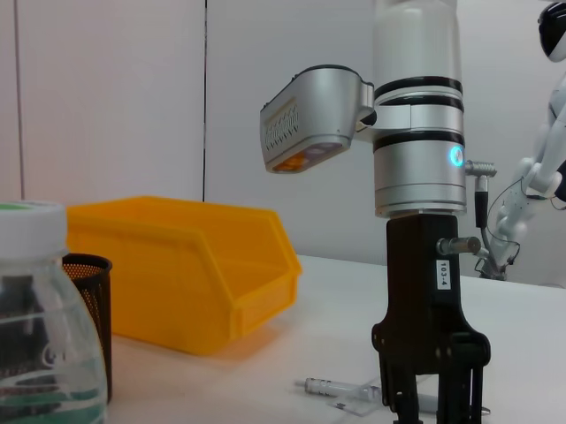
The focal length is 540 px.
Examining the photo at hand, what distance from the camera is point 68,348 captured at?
0.21 meters

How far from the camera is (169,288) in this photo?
1.598 feet

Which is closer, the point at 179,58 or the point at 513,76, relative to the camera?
the point at 179,58

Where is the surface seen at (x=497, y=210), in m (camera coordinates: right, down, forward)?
(0.818, -0.013, 2.017)

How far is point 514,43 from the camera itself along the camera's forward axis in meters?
2.10

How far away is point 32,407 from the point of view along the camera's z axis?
7.85 inches

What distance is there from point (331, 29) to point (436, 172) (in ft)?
1.99

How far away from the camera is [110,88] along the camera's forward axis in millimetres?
708

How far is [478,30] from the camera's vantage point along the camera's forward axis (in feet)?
6.99

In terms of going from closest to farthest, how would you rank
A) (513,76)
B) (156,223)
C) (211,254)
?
(211,254), (156,223), (513,76)

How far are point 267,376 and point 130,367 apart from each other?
0.390ft

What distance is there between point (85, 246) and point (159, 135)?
0.33 metres

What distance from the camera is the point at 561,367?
504 millimetres

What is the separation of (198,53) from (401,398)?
72.6 centimetres

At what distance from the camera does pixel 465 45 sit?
2.15 m

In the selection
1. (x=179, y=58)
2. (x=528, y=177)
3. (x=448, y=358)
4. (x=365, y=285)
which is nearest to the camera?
(x=448, y=358)

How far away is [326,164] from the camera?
2.908 ft

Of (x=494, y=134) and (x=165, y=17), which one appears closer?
(x=165, y=17)

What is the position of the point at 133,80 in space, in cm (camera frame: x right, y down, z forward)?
(-19.9, -18.6, 75.2)

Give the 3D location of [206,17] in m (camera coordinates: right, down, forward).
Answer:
(-0.120, -0.335, 0.919)

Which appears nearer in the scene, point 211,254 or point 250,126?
point 211,254

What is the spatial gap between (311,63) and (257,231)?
1.323 ft

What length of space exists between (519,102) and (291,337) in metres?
1.91
